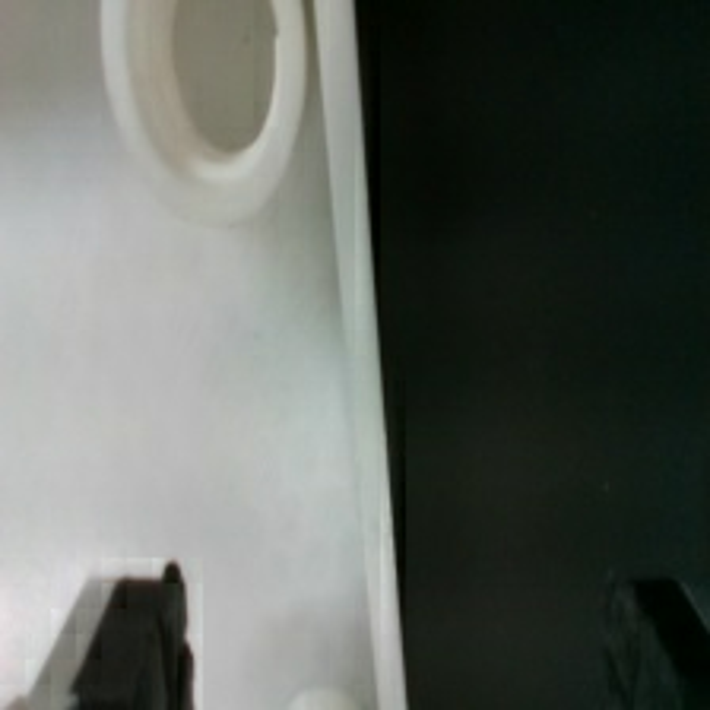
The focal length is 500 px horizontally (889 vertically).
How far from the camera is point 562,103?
0.12 m

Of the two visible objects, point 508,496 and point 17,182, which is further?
point 508,496

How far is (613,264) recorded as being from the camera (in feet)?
0.42

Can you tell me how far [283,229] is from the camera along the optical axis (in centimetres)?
11.8

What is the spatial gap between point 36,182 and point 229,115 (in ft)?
0.14

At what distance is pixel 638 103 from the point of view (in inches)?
4.75

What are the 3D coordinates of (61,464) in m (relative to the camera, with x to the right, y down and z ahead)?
(-0.075, 0.016, 0.126)

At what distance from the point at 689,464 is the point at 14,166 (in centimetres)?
17.7

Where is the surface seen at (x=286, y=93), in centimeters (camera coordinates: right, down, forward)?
(-1.3, -2.6, 9.0)

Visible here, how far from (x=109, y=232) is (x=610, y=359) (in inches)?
4.98

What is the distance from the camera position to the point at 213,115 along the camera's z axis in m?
0.11

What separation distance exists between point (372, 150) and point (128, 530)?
0.276 feet

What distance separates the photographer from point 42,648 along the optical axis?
0.14 meters

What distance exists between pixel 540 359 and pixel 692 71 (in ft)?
0.17

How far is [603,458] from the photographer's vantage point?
140 millimetres

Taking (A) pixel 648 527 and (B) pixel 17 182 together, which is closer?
(B) pixel 17 182

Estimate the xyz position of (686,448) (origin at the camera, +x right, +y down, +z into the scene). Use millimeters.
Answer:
(92, 16, 141)

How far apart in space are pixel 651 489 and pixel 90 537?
0.504 feet

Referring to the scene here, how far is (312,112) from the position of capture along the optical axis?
0.372 feet

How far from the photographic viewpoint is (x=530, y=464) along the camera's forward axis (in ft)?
0.45
